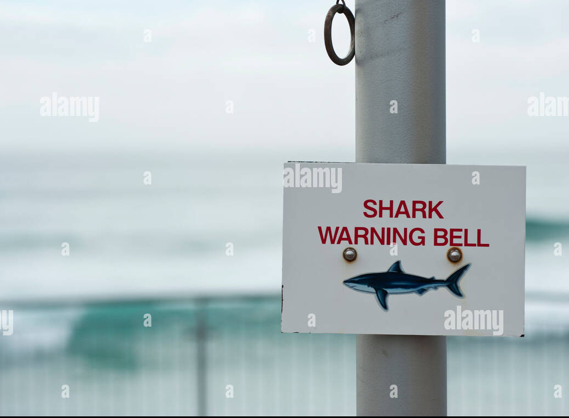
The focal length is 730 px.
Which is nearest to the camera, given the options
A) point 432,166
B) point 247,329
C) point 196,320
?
point 432,166

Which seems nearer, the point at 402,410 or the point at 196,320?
the point at 402,410

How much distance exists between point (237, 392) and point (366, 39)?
4.71m

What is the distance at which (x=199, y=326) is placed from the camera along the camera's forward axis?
5086mm

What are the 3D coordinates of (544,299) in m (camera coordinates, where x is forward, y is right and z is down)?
(6.97, 2.50, 0.87)

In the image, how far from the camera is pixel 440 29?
5.76 ft

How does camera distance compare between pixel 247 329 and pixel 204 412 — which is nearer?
pixel 204 412

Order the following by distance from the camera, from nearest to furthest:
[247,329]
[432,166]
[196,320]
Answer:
1. [432,166]
2. [196,320]
3. [247,329]

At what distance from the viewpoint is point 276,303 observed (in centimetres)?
1364

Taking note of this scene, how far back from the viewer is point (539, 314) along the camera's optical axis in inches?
288

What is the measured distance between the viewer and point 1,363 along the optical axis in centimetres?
541

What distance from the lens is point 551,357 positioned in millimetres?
5975

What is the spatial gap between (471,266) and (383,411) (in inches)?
16.1

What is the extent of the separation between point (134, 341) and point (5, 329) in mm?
9307

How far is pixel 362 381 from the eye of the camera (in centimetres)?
181

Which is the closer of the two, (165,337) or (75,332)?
(75,332)

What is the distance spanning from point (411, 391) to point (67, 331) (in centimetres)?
1083

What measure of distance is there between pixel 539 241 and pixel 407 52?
18.8 m

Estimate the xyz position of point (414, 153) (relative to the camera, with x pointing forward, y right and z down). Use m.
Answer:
(1.73, 0.31, -0.13)

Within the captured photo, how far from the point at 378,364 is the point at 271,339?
723 cm

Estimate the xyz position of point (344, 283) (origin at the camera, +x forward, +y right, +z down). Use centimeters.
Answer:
(174, 14, 18)

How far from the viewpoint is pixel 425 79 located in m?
1.73

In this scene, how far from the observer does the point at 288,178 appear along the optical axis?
1763 millimetres
